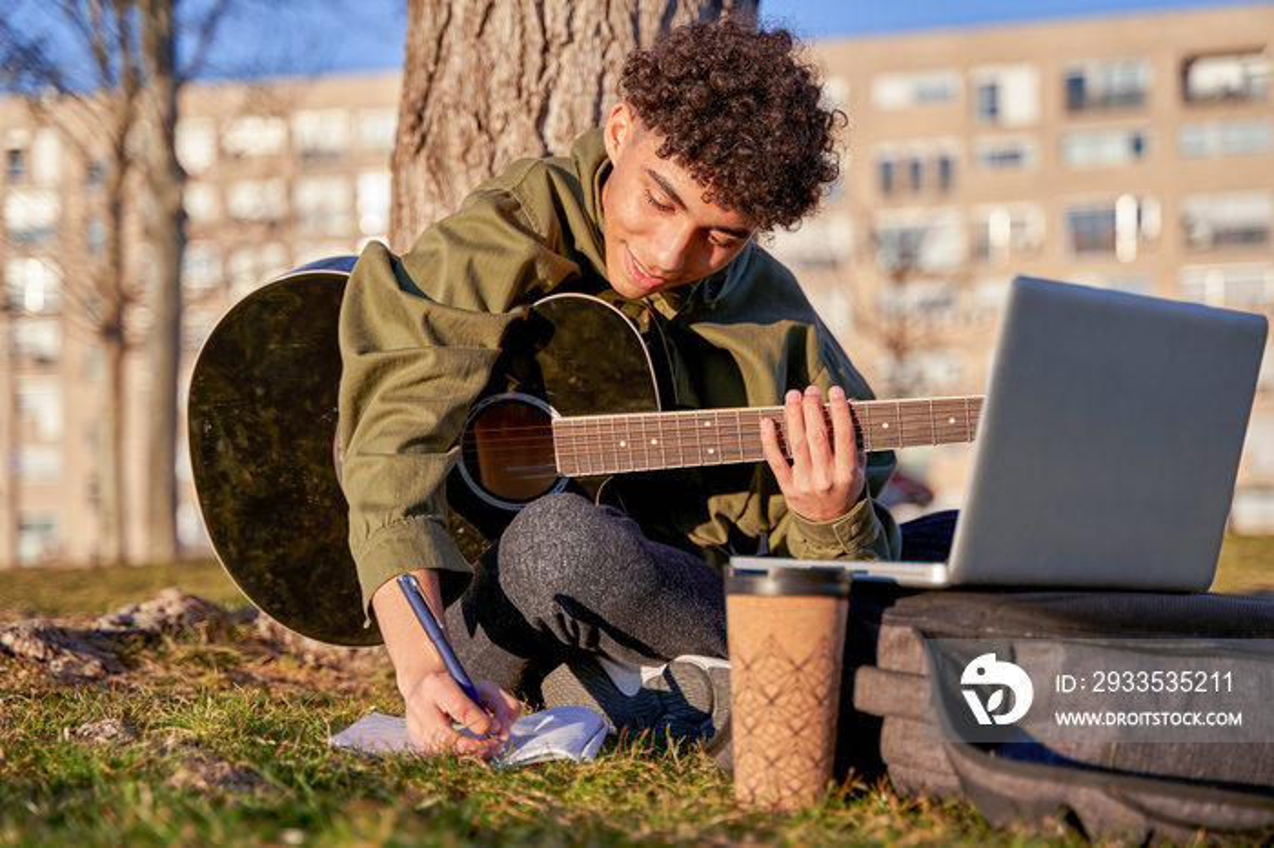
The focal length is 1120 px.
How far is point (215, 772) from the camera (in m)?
1.75
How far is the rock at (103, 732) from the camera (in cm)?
218.4
